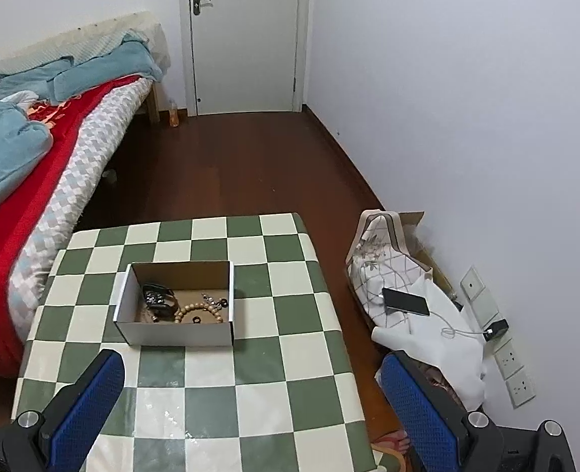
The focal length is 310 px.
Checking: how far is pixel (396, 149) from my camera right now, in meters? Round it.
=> 1.2 metres.
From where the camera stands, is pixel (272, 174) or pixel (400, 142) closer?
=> Pixel (400, 142).
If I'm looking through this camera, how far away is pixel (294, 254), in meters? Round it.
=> 0.6 metres.
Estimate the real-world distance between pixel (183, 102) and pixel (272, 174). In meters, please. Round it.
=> 1.1 metres.
